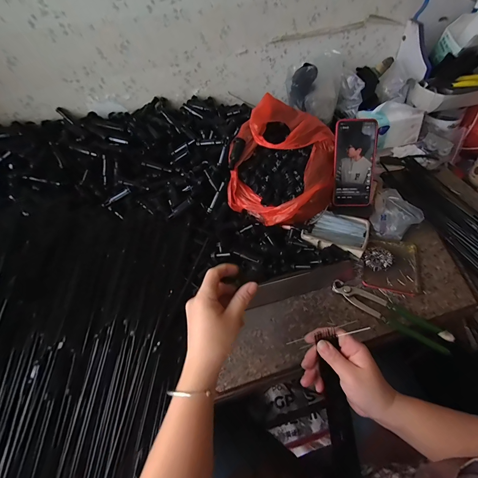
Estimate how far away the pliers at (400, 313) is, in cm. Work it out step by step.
Edge pixels: (333, 282), (450, 343)
Actual size across the line of sight ~ 22.5 cm
Size in the image = sqrt((450 - 333)**2 + (343 - 282)**2) = 132 px
Focal length ~ 270 px
Distance from the camera = focal length * actual size / size in the image = 270 * 22.5 / 132 = 46.0 cm
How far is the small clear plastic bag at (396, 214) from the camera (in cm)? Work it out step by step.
Edge pixels: (378, 190), (419, 223)
Actual size across the line of sight ~ 11.2 cm
Size in the image = sqrt((419 - 378)**2 + (223 - 190)**2) = 53 px
Distance from the camera = focal length * actual size / size in the image = 270 * 11.2 / 53 = 57.1 cm
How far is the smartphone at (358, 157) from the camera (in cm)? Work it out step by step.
Edge pixels: (357, 118), (354, 206)
Actual size across the line of sight ~ 17.3 cm
Size in the image = sqrt((357 - 354)**2 + (206 - 118)**2) = 88 px
Distance from the camera = focal length * actual size / size in the image = 270 * 17.3 / 88 = 53.1 cm
